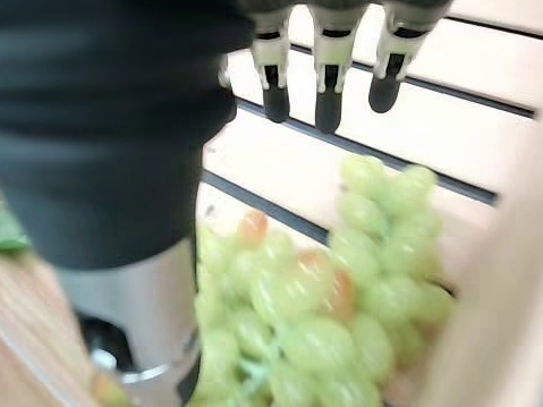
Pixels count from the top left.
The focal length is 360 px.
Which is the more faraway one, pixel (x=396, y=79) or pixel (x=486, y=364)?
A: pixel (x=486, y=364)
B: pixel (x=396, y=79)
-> B: pixel (x=396, y=79)
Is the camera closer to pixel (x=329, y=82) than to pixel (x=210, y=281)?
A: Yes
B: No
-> A: Yes
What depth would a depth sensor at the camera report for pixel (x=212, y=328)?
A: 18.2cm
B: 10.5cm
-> A: 18.2cm
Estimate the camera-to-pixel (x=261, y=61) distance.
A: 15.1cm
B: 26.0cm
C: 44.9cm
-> A: 15.1cm
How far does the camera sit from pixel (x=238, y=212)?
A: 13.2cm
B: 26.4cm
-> B: 26.4cm
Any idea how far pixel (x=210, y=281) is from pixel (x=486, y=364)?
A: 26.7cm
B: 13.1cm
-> B: 13.1cm
